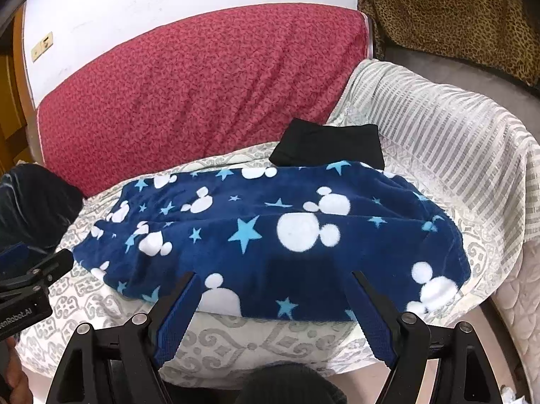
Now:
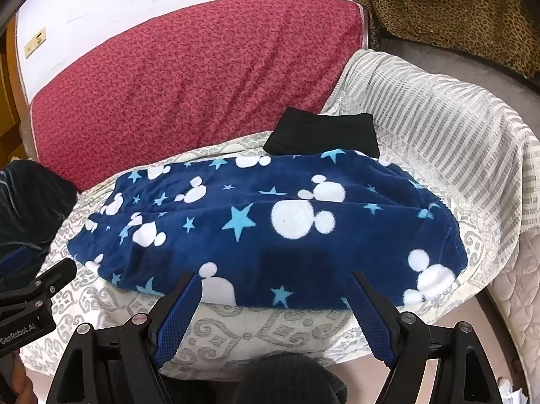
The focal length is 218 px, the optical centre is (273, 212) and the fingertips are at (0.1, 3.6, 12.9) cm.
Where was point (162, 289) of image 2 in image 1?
[165, 294]
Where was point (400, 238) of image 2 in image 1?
[403, 250]
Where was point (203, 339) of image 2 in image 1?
[208, 349]
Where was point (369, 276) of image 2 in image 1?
[370, 278]
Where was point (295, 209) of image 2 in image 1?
[301, 222]
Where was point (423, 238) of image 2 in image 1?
[426, 250]
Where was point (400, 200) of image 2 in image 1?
[405, 212]
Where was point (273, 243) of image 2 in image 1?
[279, 256]
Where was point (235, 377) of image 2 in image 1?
[238, 385]
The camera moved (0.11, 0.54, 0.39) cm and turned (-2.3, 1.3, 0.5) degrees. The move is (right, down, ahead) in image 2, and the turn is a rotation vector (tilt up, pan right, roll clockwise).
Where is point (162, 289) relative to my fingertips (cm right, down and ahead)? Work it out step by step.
In image 1: (165, 294)
Lens distortion: too large to triangulate
Estimated depth ≈ 26.1 cm
Right of the camera ≈ -15.4 cm
Down from the camera ≈ 10.7 cm
From the fingertips = (right, down, depth) − fingertips = (-15.4, 10.7, 26.1) − (0.1, 3.6, 12.9) = (-15.5, 7.1, 13.2) cm
Would the fingertips close on that exact spot? no
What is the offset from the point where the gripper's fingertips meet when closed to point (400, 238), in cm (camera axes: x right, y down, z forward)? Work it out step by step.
In image 1: (403, 250)
Lens distortion: too large to triangulate
Estimated depth ≈ 24.2 cm
Right of the camera ≈ 16.0 cm
Down from the camera ≈ 3.2 cm
From the fingertips = (right, down, depth) − fingertips = (16.0, 3.2, 24.2) − (0.1, 3.6, 12.9) = (15.9, -0.4, 11.3) cm
Would the fingertips close on that exact spot? no
